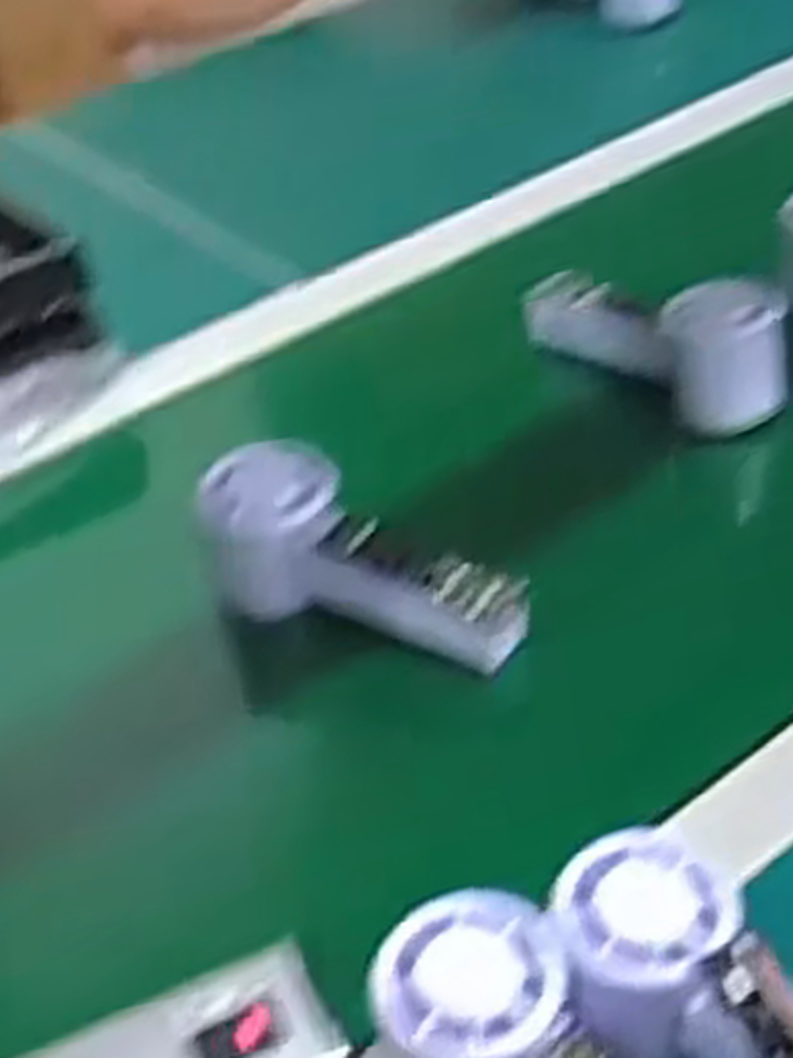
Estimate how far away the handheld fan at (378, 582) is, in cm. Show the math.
Opposite edges: (199, 478), (499, 669)
Actual span ≈ 15.6 cm
Span in the image = √((499 − 199)² + (669 − 478)²) = 356 px
Focal length ≈ 1640 px
Depth = focal length × actual span / span in the image = 1640 × 15.6 / 356 = 71.9 cm
